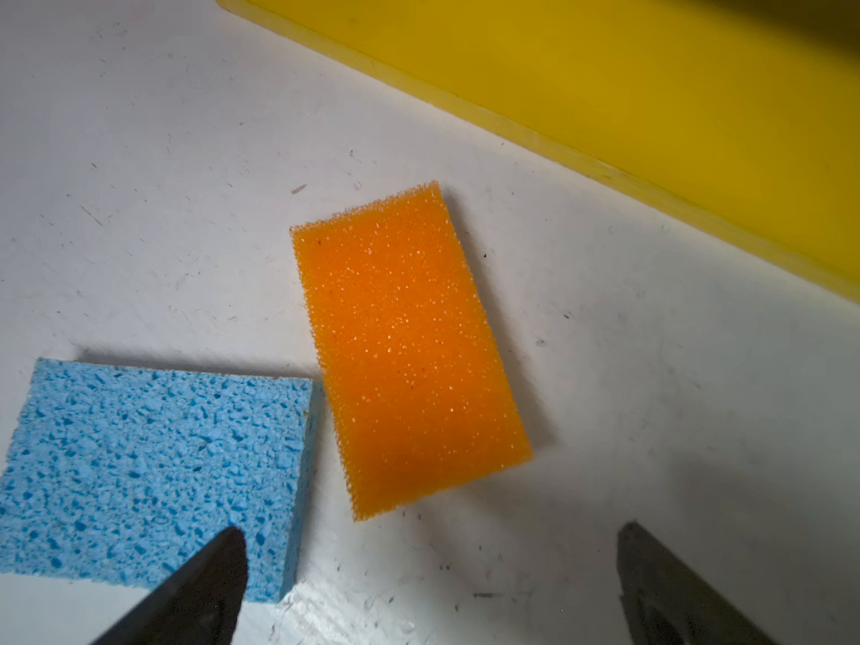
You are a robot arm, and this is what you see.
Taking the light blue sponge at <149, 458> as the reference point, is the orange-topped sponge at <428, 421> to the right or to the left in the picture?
right
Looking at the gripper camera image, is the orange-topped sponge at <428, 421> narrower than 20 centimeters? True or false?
true
